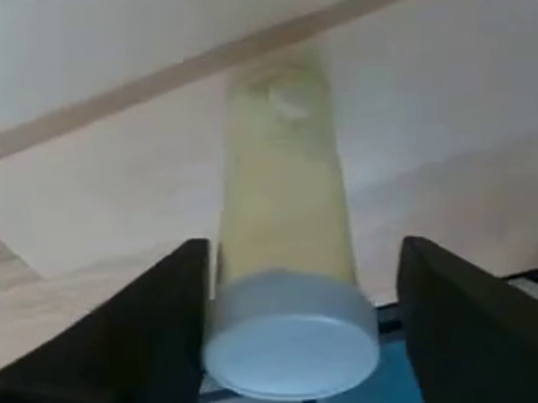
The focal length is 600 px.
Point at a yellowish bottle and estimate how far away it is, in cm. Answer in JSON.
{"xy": [285, 224], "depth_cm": 10.1}
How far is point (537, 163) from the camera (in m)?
0.142
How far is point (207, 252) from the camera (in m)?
0.101
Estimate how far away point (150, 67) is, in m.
0.124
